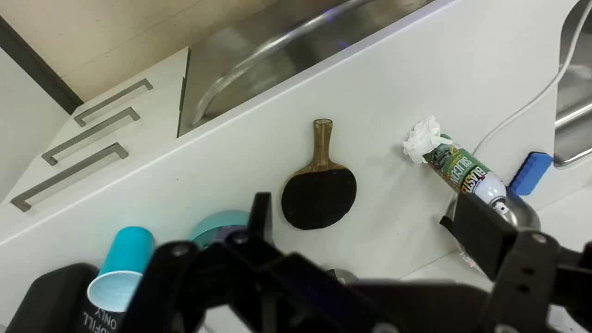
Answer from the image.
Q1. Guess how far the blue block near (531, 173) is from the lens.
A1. approx. 705 mm

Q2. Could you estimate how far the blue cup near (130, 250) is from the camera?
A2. approx. 517 mm

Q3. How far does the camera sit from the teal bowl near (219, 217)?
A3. approx. 576 mm

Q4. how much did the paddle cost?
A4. can't tell from the photo

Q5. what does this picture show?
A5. a white kitchen counter with a paddle, a can, a blue cup and a few other things on it, seen from a robot gripper's camera.

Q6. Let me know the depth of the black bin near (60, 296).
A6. approx. 518 mm

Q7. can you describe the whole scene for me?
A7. it's a tilted view of a white kitchen counter with a black-faced paddle lying in the middle and a blue cup off to one side. on the other side there's a can with a crumpled tissue by it, a blue sponge-like block and part of a metal sink. drawers with metal handles and an appliance with a curved handle are along the counter's front, and dark gripper parts stick in at the bottom.

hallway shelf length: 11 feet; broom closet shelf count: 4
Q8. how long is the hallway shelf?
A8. the hallway shelf is 11 feet long.

